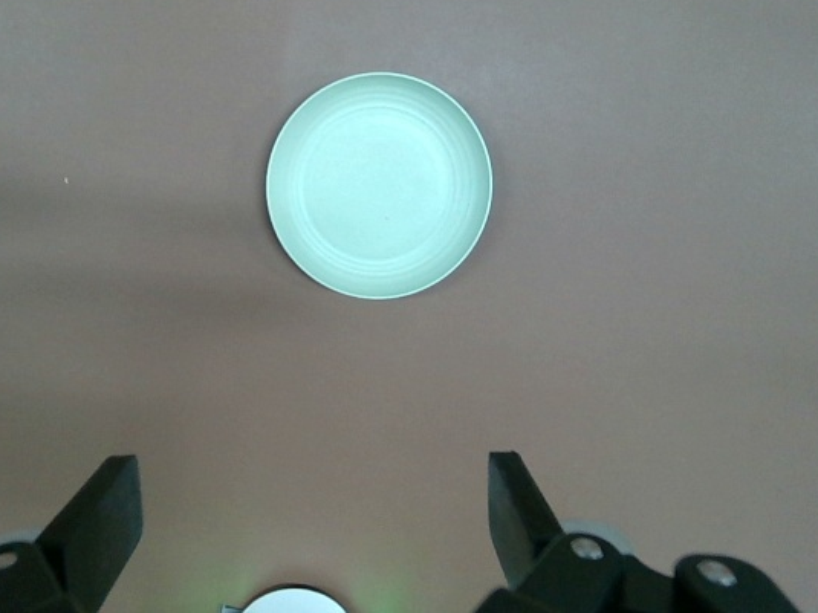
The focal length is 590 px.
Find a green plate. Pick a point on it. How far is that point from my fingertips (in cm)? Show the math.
Where the fingertips would meet: pixel (314, 463), depth ≈ 16.4 cm
Green plate: pixel (378, 184), depth ≈ 60.2 cm
Ahead = object depth − fingertip depth = 60.2 − 16.4 = 43.8 cm
Right of the fingertips ≈ 3.6 cm
Down from the fingertips ≈ -12.5 cm
Distance = √(ahead² + right² + down²) = √(43.8² + 3.6² + (-12.5)²) = 45.7 cm
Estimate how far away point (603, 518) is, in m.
0.69
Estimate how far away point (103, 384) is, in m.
0.64
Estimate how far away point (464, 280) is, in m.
0.63
